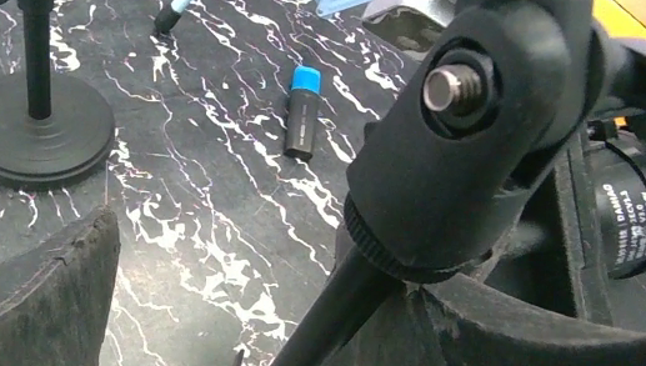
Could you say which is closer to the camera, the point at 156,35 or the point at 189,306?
the point at 189,306

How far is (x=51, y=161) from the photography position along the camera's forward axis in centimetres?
35.6

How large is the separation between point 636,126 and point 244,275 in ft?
0.81

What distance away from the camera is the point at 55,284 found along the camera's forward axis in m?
0.09

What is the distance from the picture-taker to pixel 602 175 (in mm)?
208

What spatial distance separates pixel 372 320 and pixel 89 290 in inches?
2.38

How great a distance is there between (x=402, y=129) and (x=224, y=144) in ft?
1.21

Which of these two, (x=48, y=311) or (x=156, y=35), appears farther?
(x=156, y=35)

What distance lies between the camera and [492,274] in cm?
17.5

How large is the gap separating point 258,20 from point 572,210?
463mm

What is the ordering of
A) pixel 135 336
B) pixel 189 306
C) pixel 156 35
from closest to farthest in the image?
pixel 135 336 → pixel 189 306 → pixel 156 35

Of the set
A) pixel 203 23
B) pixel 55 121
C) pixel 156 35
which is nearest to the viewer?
pixel 55 121

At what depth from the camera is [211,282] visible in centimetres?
36.5

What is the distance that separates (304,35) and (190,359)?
37.2 cm

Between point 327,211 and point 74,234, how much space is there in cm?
33.3

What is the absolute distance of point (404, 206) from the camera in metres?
0.09

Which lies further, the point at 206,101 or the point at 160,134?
the point at 206,101

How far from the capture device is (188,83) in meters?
0.47

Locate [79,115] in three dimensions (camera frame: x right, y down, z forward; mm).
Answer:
(-185, -51, 386)

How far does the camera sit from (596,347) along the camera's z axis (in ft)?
0.16

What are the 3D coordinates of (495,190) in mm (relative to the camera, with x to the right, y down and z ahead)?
(25, 1, 87)

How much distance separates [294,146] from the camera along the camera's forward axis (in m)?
0.46

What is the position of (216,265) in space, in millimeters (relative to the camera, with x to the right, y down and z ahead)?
(-75, 58, 375)
